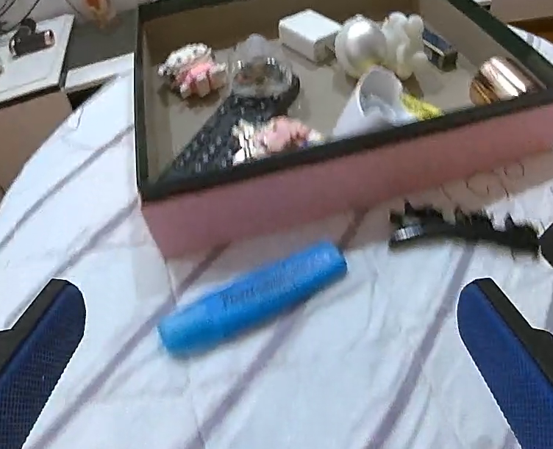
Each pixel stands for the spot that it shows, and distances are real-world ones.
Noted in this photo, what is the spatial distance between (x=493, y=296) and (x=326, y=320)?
0.136 meters

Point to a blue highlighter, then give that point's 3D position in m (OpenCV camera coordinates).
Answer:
(253,298), at (-0.011, 0.038, 0.227)

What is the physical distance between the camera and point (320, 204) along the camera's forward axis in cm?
26.0

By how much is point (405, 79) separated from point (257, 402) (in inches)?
10.62

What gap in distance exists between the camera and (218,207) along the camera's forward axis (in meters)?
0.241

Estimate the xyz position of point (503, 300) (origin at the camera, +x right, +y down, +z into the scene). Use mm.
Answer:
(53, 20, 97)

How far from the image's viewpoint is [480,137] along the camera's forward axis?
254 millimetres

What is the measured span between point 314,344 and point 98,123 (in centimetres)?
25.0

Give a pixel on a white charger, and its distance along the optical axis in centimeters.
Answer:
(306, 31), 36.0 centimeters

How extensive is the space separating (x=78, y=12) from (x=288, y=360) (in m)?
1.290

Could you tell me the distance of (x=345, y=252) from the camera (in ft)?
0.839

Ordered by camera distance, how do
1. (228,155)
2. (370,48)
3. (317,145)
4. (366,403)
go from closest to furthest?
(366,403), (317,145), (228,155), (370,48)

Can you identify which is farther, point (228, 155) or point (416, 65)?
point (416, 65)

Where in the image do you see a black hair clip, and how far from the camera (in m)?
(462, 230), 0.249 m

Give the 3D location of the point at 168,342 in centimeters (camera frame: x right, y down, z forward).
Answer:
(-5.3, 6.0, 21.6)

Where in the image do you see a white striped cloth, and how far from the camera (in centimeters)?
[352,442], 18.8 centimeters

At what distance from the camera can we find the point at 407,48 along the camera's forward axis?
31.2 centimetres

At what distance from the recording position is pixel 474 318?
0.103m

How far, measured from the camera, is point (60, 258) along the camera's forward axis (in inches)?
10.32

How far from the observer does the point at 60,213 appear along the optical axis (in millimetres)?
285

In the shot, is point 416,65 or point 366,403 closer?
point 366,403
